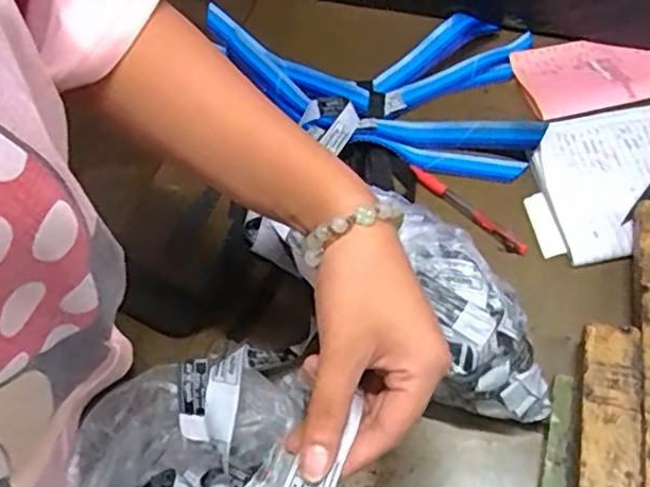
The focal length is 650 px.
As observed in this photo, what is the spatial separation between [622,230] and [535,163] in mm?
98

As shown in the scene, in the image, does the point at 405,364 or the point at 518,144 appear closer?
the point at 405,364

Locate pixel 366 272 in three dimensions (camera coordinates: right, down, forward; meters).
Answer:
(0.021, 0.013, 0.309)

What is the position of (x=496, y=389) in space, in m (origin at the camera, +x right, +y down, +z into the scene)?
(0.113, 0.094, 0.415)

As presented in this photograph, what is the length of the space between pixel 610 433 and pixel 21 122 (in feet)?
1.225

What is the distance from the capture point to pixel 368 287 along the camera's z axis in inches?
12.12

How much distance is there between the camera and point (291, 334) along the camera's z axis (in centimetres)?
52.7

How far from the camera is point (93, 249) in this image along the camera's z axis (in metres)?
0.274

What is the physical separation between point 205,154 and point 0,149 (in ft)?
0.460

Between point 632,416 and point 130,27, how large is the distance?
0.381 m

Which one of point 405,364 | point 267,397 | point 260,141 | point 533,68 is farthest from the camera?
point 533,68

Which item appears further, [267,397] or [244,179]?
[267,397]

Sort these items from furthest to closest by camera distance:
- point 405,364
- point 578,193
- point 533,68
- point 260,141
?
1. point 533,68
2. point 578,193
3. point 260,141
4. point 405,364

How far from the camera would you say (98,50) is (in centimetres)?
32.7

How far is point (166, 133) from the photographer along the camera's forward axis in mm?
350

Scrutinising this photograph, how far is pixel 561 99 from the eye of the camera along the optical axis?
2.047 feet

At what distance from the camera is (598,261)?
511 millimetres

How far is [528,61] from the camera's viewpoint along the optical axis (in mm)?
643

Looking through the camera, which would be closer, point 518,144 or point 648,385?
point 648,385

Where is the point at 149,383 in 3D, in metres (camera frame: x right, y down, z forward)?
(-0.106, 0.085, 0.419)

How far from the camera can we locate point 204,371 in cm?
42.2

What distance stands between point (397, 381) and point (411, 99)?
0.411m

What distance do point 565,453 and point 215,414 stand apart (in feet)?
0.755
